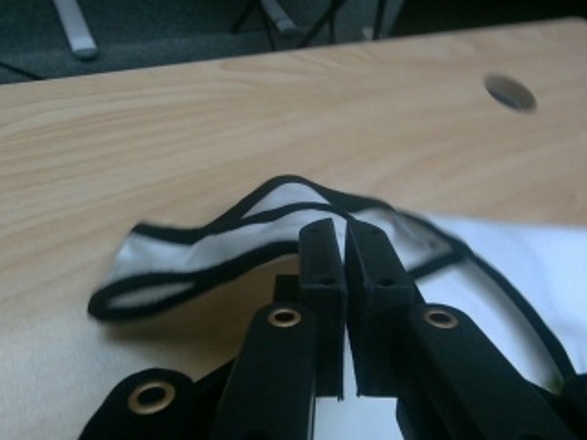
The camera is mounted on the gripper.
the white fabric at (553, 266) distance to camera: 9.0 in
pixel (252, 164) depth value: 9.0 in
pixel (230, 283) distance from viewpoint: 7.1 in
